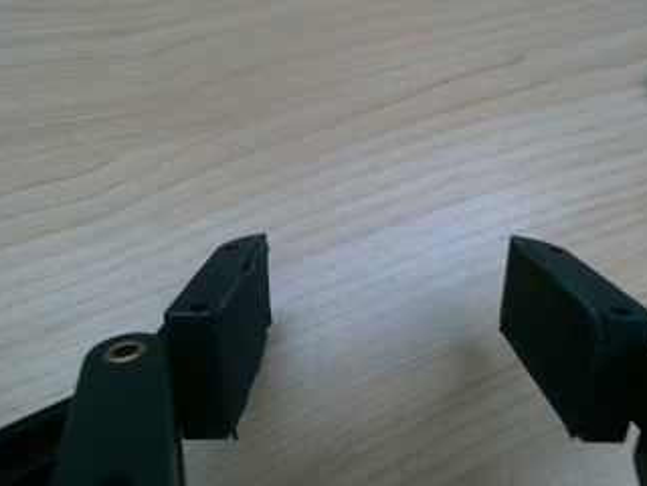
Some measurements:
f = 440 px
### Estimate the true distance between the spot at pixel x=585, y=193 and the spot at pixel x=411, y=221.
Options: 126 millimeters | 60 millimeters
60 millimeters

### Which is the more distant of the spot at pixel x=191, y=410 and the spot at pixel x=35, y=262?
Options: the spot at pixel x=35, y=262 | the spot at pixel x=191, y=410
the spot at pixel x=35, y=262

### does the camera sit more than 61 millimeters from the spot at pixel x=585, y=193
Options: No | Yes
Yes

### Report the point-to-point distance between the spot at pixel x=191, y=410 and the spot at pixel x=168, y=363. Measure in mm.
8 millimeters

